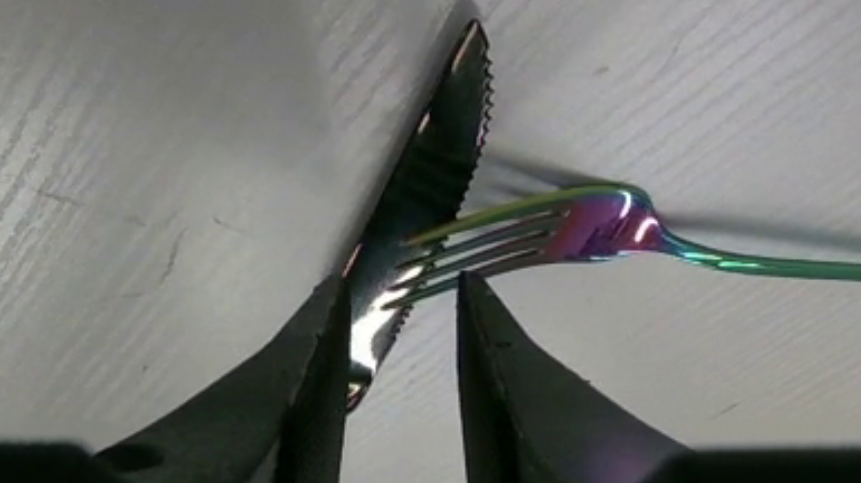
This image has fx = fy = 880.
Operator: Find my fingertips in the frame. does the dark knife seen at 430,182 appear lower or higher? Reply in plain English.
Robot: The dark knife seen at 430,182 is higher in the frame.
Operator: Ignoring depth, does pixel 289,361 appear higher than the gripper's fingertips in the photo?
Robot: No.
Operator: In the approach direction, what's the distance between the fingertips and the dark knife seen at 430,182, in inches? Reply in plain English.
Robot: Along the tool axis, the dark knife seen at 430,182 sits beyond the tool tip by 0.8 in.
